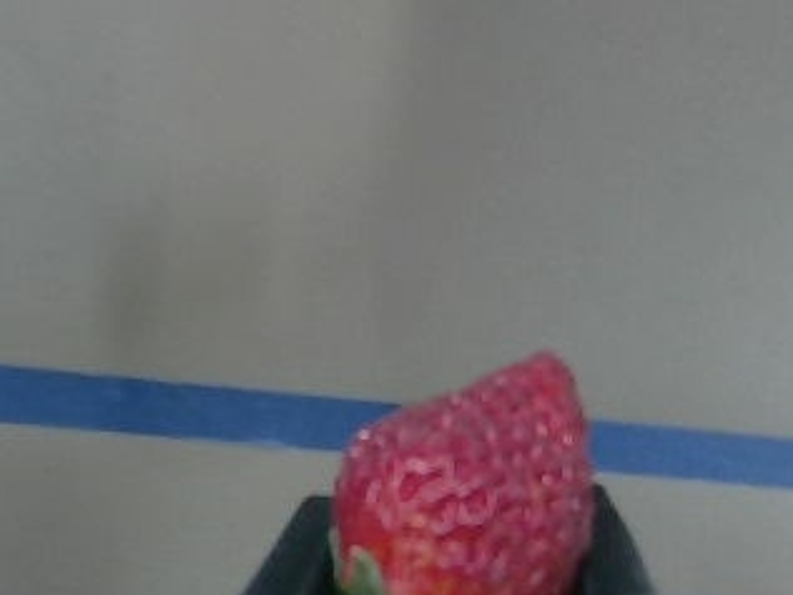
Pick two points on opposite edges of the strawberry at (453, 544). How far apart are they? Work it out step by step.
Actual size ≈ 3.1 cm
Edge pixels: (342, 589), (590, 491)
Size in pixels = √((590 - 342)² + (589 - 491)²) = 267 px
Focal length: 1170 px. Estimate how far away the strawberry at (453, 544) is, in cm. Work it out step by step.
Depth = focal length · actual size / size in pixels = 1170 · 3.1 / 267 = 13.6 cm
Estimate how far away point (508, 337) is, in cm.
19.9
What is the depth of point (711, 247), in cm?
20.1
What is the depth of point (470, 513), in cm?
12.9
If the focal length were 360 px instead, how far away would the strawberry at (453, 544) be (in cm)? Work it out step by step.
Depth = focal length · actual size / size in pixels = 360 · 3.1 / 267 = 4.2 cm
